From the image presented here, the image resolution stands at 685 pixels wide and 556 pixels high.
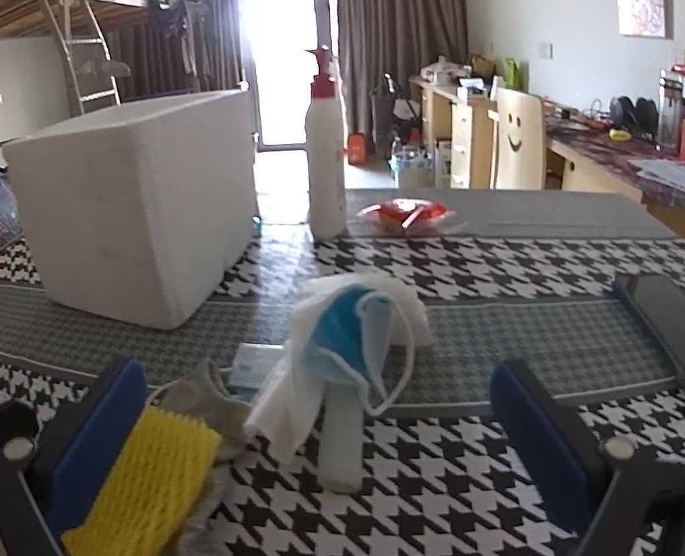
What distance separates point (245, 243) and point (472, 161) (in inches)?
65.64

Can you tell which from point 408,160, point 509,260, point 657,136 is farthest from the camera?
point 408,160

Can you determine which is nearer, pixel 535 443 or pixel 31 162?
pixel 535 443

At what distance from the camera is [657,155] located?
82.1 centimetres

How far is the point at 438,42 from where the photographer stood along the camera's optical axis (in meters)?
3.30

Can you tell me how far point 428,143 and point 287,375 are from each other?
2852mm

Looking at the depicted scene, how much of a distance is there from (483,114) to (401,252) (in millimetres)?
1580

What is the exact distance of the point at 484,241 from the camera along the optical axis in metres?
0.43

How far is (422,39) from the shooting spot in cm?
329.8

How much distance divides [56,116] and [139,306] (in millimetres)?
3420

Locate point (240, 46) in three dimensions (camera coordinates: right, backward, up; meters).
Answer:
(-0.933, -3.310, 2.140)

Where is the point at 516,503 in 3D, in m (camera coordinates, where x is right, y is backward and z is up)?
(0.090, -0.176, -0.117)

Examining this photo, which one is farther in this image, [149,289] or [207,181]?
[207,181]

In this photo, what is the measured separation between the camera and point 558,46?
1.72 m

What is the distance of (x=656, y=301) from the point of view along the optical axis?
0.956 feet

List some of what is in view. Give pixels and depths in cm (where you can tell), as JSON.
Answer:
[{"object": "dark flat case", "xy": [681, 335]}, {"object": "foam net", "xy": [141, 490]}, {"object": "small pale bottle", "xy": [340, 449], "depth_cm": 20.3}, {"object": "white bag", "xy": [289, 402], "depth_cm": 18.8}, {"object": "blue face mask", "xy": [351, 330], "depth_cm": 19.6}]

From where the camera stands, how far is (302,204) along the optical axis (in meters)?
0.55

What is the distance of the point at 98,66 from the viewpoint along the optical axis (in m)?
1.72
